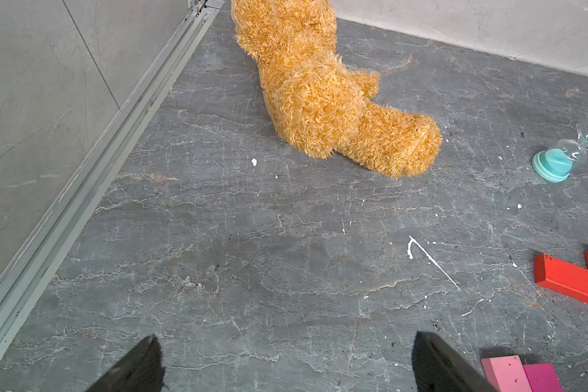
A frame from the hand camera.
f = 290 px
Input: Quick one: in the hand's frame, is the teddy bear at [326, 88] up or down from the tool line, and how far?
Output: 2.2 inches up
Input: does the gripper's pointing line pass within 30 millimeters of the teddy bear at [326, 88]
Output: no
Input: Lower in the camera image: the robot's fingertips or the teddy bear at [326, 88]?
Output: the robot's fingertips
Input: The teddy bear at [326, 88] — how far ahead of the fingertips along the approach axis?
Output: 6.1 inches
